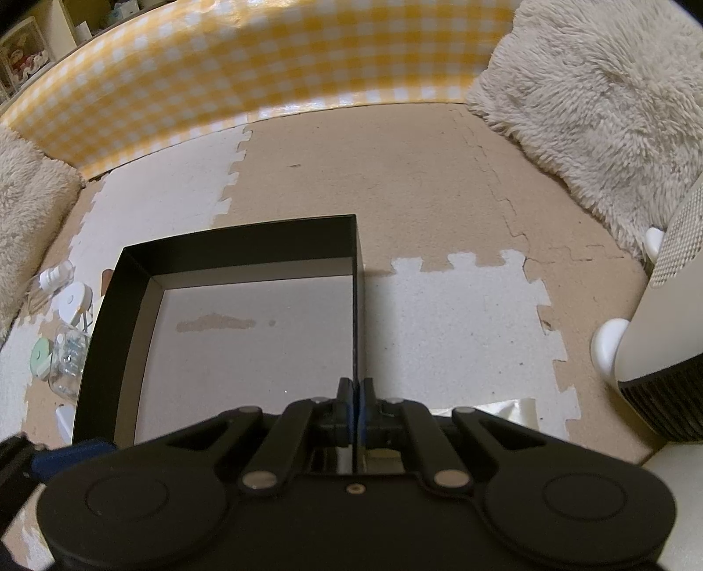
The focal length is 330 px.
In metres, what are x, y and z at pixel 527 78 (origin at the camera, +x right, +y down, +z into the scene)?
(0.180, -0.242, 0.254)

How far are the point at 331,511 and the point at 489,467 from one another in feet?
0.11

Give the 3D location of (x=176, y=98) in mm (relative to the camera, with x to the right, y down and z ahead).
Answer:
(-255, -289, 337)

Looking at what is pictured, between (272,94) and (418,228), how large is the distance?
29.6 centimetres

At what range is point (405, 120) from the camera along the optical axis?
367mm

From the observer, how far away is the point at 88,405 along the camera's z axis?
0.17 metres

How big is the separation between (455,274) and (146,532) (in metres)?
0.25

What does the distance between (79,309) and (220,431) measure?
332 mm

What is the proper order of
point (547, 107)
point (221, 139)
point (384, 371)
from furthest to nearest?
1. point (221, 139)
2. point (547, 107)
3. point (384, 371)

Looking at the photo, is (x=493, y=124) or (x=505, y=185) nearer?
(x=505, y=185)

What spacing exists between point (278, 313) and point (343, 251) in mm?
70

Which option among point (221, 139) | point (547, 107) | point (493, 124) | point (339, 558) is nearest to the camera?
point (339, 558)

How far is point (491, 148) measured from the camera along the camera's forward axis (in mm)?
330

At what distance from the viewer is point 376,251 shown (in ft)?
0.89

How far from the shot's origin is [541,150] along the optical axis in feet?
0.92

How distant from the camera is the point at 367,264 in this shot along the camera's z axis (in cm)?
26.4

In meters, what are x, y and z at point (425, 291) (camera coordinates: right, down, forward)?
(0.051, -0.010, 0.248)

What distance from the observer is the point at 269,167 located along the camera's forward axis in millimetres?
343

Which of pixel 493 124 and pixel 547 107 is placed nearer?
pixel 547 107

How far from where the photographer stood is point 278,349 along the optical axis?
0.23m

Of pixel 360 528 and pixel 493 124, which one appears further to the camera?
pixel 493 124

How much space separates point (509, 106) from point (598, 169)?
5.19 inches

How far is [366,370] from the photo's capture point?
0.22 meters
